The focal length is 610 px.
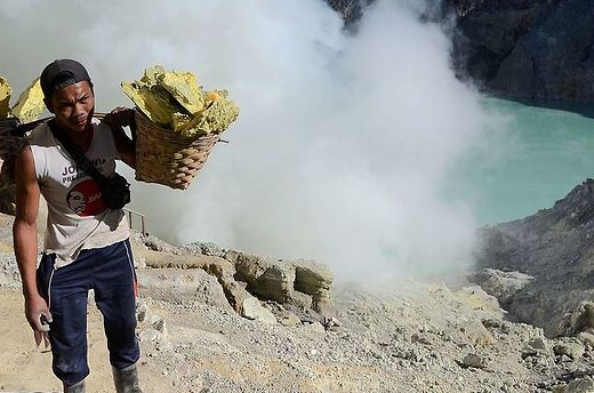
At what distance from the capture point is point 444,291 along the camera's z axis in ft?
26.8

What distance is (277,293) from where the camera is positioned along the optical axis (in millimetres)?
5809

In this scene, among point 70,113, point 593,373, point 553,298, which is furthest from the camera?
point 553,298

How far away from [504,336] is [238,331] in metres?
3.30

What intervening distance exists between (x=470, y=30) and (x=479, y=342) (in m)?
29.4

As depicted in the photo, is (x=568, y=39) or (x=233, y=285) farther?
(x=568, y=39)

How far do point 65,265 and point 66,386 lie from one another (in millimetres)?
489

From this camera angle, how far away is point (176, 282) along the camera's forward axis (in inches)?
183

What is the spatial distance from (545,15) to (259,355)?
98.8 feet

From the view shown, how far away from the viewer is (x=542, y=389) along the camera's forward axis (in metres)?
4.19

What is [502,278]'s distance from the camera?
357 inches

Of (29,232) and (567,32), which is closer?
(29,232)

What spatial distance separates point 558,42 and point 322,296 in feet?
87.2

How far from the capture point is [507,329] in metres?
6.37

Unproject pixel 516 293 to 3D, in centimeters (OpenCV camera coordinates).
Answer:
(299, 131, 844)

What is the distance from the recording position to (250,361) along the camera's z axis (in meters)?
3.30

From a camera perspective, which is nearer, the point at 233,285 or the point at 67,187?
the point at 67,187

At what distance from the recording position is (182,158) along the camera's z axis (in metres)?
1.99

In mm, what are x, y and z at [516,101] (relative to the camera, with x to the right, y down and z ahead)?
(10494, -4559, 29274)

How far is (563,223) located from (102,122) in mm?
9318

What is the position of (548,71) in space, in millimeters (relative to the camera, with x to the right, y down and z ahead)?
(11848, -5891, 28828)

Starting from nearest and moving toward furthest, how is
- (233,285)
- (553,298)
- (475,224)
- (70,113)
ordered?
(70,113) < (233,285) < (553,298) < (475,224)

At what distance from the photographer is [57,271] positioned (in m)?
2.07
